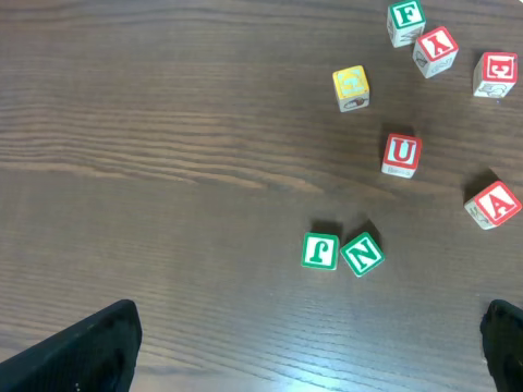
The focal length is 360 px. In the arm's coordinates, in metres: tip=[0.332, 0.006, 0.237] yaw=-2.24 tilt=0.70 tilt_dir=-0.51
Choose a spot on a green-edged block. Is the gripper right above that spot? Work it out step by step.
Green-edged block: pixel (362, 254)
Spot straight below the gripper: (338, 292)
Gap right in the image ≈ 0.022 m
Gap up in the image ≈ 0.034 m
Image right, in the arm's axes = (cos(yaw), sin(yaw)) = (cos(-2.24), sin(-2.24)) = (-0.620, -0.784)
Image up, in the arm's axes = (-sin(yaw), cos(yaw)) = (0.784, -0.620)
Move = gap right × image right + gap up × image up = 0.022 × (-0.620, -0.784) + 0.034 × (0.784, -0.620) = (0.013, -0.038) m
Target = tip + move = (0.332, 0.006) + (0.013, -0.038) = (0.345, -0.032) m
Distance to move = √(0.013² + (-0.038)²) = 0.040 m
Lined up (within 0.02 m)? 0.040 ≥ 0.02, so no
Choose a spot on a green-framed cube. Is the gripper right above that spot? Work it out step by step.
Green-framed cube: pixel (400, 25)
Spot straight below the gripper: (338, 292)
Gap right in the image ≈ 0.064 m
Gap up in the image ≈ 0.257 m
Image right, in the arm's axes = (cos(yaw), sin(yaw)) = (cos(-2.24), sin(-2.24)) = (-0.620, -0.784)
Image up, in the arm's axes = (-sin(yaw), cos(yaw)) = (0.784, -0.620)
Move = gap right × image right + gap up × image up = 0.064 × (-0.620, -0.784) + 0.257 × (0.784, -0.620) = (0.162, -0.210) m
Target = tip + move = (0.332, 0.006) + (0.162, -0.210) = (0.494, -0.204) m
Distance to move = √(0.162² + (-0.210)²) = 0.265 m
Lined up (within 0.02 m)? 0.265 ≥ 0.02, so no
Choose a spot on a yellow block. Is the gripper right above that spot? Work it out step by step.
Yellow block: pixel (350, 77)
Spot straight below the gripper: (338, 292)
Gap right in the image ≈ 0.014 m
Gap up in the image ≈ 0.203 m
Image right, in the arm's axes = (cos(yaw), sin(yaw)) = (cos(-2.24), sin(-2.24)) = (-0.620, -0.784)
Image up, in the arm's axes = (-sin(yaw), cos(yaw)) = (0.784, -0.620)
Move = gap right × image right + gap up × image up = 0.014 × (-0.620, -0.784) + 0.203 × (0.784, -0.620) = (0.150, -0.137) m
Target = tip + move = (0.332, 0.006) + (0.150, -0.137) = (0.482, -0.131) m
Distance to move = √(0.150² + (-0.137)²) = 0.203 m
Lined up (within 0.02 m)? 0.203 ≥ 0.02, so no
